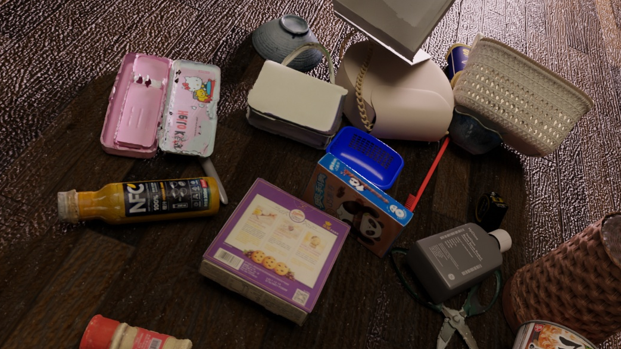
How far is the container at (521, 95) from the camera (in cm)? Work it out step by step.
Opposite edges: (469, 50), (592, 107)
Real span ≈ 25.3 cm
Span in the image = √((592 − 469)² + (107 − 50)²) = 136 px
Focal length ≈ 550 px
Depth = focal length × real span / span in the image = 550 × 25.3 / 136 = 102.3 cm
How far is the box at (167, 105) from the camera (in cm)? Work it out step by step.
Opposite edges: (108, 105), (217, 105)
Real span ≈ 16.4 cm
Span in the image = 217 − 108 = 109 px
Depth = focal length × real span / span in the image = 550 × 16.4 / 109 = 82.8 cm
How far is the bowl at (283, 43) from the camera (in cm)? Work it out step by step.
Opposite edges: (252, 42), (318, 42)
Real span ≈ 12.3 cm
Span in the image = 318 − 252 = 66 px
Depth = focal length × real span / span in the image = 550 × 12.3 / 66 = 102.5 cm
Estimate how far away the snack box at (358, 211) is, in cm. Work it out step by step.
Opposite edges: (312, 174), (398, 236)
Real span ≈ 15.3 cm
Span in the image = √((398 − 312)² + (236 − 174)²) = 106 px
Depth = focal length × real span / span in the image = 550 × 15.3 / 106 = 79.4 cm
